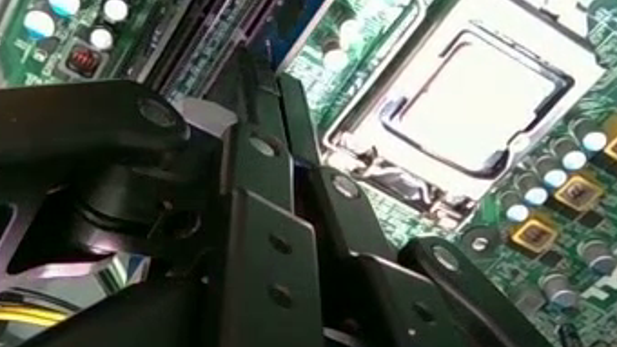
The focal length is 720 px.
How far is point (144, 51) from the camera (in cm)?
17.6
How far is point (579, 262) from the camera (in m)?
0.227
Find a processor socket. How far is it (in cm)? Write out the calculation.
Position in the image: (489, 71)
Edges: (378, 186), (545, 10)
Span in pixels = √((545 - 378)² + (186 - 10)²) = 243 px
Real span ≈ 6.6 cm
Distance = focal length · real span / span in pixels = 720 · 6.6 / 243 = 19.6 cm
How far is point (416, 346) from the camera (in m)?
0.087
